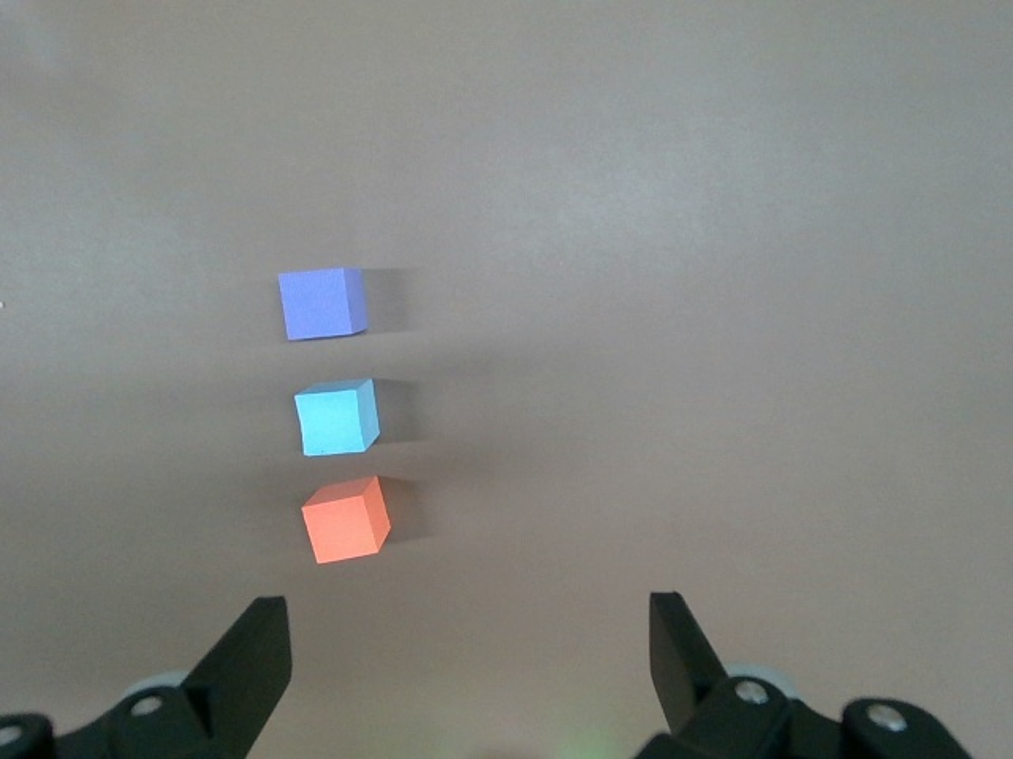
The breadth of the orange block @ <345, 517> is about 7.7 cm.
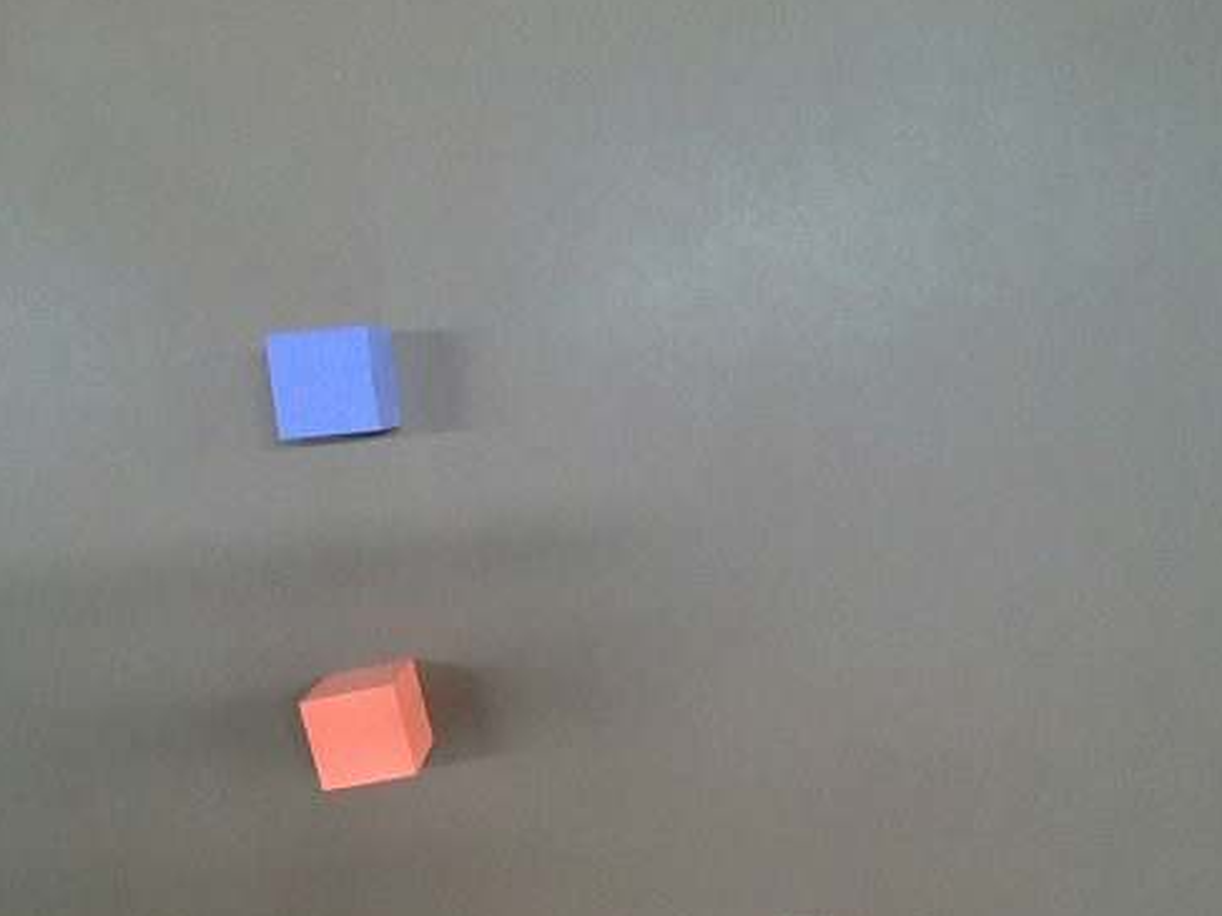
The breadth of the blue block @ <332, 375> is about 7.2 cm.
